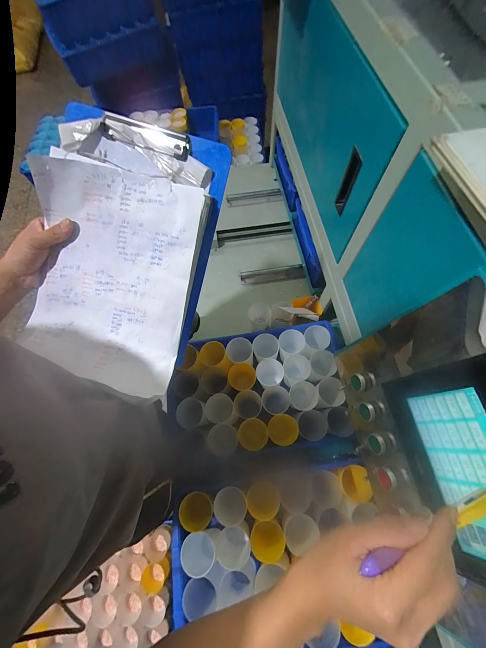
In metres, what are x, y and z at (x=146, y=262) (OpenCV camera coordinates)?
(-0.128, -0.083, 0.345)

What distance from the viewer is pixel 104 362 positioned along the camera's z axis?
36.7 cm

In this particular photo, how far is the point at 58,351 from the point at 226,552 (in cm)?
51.8

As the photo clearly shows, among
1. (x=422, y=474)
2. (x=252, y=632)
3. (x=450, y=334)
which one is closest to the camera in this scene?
(x=252, y=632)

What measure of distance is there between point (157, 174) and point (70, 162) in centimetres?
9.9

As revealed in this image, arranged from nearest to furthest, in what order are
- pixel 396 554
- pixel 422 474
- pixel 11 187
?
pixel 396 554 < pixel 422 474 < pixel 11 187

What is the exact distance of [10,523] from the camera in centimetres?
16.9

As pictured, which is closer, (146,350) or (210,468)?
(146,350)

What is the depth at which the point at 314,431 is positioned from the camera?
55.4 centimetres

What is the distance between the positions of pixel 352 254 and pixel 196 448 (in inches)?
20.39

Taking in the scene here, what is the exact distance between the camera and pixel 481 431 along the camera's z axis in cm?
24.5

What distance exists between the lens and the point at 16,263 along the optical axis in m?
0.344

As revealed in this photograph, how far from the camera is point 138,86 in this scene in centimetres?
113.5

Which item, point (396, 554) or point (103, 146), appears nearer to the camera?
point (396, 554)

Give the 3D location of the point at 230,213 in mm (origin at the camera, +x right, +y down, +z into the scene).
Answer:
(-48, -420, 983)

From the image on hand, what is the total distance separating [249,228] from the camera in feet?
3.057

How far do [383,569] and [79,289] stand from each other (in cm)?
44.5

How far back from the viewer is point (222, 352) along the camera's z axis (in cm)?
62.2

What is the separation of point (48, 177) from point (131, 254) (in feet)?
0.411

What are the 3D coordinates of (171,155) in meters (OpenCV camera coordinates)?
(-0.089, -0.210, 0.322)

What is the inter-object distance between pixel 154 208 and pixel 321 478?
1.827ft

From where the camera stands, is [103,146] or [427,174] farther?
[103,146]

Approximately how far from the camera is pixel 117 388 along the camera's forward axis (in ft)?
1.133
